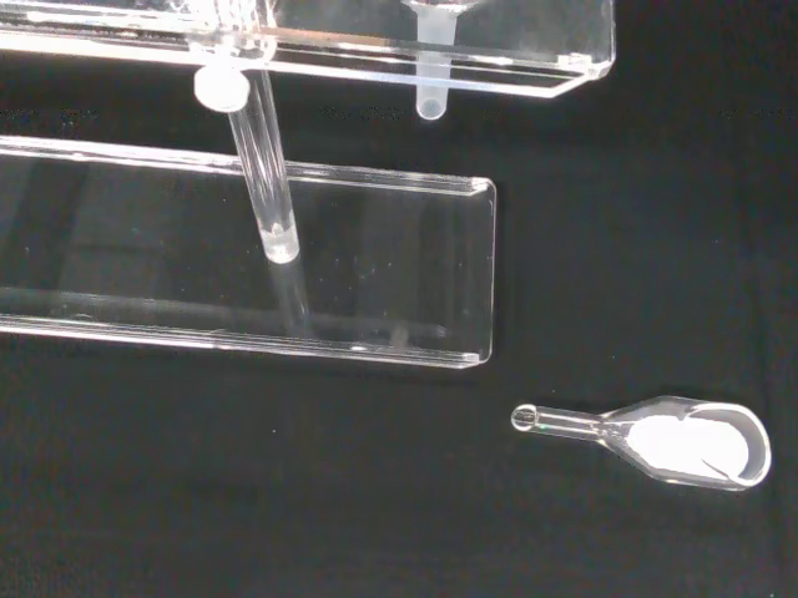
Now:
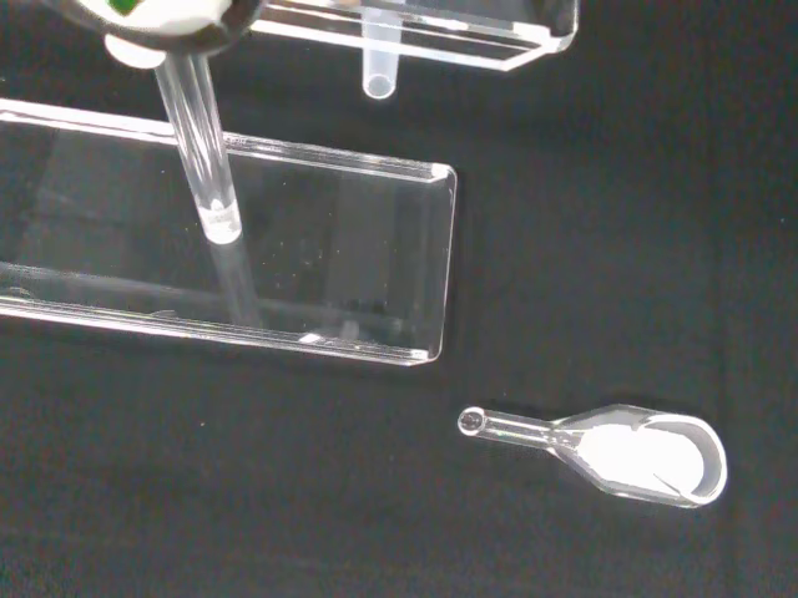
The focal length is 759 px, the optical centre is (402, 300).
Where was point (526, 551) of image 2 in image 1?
[583, 538]
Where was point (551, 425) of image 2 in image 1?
[600, 418]
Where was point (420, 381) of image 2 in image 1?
[473, 382]
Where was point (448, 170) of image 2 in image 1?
[487, 182]
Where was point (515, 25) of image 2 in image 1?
[559, 58]
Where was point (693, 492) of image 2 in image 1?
[740, 476]
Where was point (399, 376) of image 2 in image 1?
[453, 379]
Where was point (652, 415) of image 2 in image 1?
[697, 404]
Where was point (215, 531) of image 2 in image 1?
[291, 529]
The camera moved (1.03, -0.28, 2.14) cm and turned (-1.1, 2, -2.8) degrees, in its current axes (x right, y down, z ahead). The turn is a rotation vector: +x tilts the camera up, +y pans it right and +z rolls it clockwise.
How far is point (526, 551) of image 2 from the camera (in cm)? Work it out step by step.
Match in image 1: (583, 538)
Lens distortion: small
Corrected for the turn = (583, 538) rotated by (1.1, -2, 2.8) degrees = (543, 528)
Parallax in y = 528 - 551 = -23 px
Pixels from centre = 528 - 300 = 228 px
Depth = (focal length * move down - pixels from centre * move ahead) / parallax = (759 * (-0.28) - 228 * 2.14) / (-23) = (-212.52 - 487.92) / (-23) = -700.44 / (-23) = 30.5 cm
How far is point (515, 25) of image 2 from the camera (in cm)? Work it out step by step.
Match in image 1: (559, 58)
Lens distortion: small
Corrected for the turn = (559, 58) rotated by (1.1, -2, 2.8) degrees = (544, 51)
Parallax in x = 544 - 515 = 29 px
Pixels from centre = 544 - 402 = 142 px
Depth = (focal length * move right - pixels from centre * move ahead) / parallax = (759 * 1.03 - 142 * 2.14) / 29 = (781.77 - 303.88) / 29 = 477.89 / 29 = 16.5 cm
